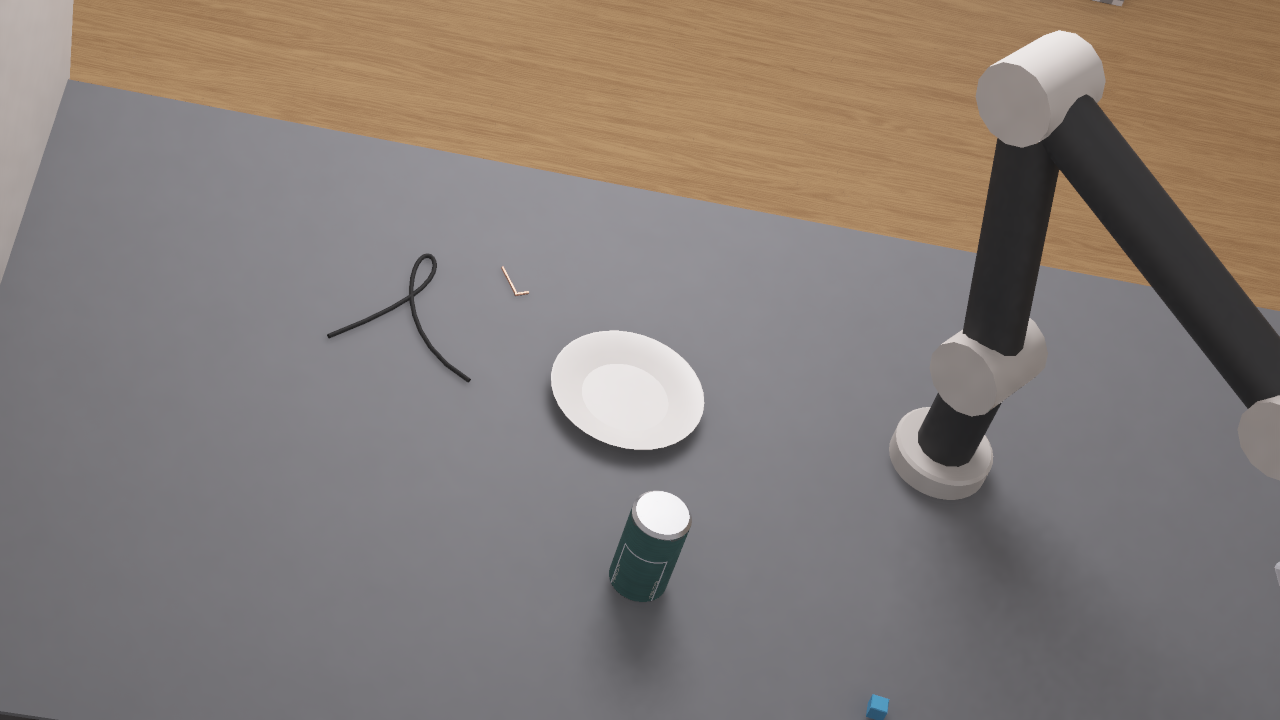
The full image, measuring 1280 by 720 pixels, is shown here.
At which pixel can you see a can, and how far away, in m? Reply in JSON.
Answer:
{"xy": [650, 546], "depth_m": 2.266}

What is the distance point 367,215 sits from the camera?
104.21 inches

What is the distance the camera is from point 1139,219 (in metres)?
2.212

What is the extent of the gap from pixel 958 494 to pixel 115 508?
0.974 meters

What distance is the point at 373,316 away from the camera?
2.528 m

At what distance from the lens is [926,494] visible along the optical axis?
2.542m

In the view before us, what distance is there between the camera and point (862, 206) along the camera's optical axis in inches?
162.63

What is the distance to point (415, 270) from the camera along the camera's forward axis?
2595 millimetres

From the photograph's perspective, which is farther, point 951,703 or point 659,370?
point 659,370

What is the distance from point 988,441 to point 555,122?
170.7 centimetres

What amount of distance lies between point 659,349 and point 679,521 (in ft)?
1.191

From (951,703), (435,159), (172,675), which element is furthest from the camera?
(435,159)

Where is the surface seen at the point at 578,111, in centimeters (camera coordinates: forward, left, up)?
(412.7, 11.9, 48.0)

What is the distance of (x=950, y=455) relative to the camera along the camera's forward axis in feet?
8.280

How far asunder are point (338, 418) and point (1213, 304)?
966mm

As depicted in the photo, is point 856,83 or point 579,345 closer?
point 579,345

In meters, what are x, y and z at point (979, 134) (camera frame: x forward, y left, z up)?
(4.366, -0.694, 0.461)

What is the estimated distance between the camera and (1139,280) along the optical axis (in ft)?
13.690
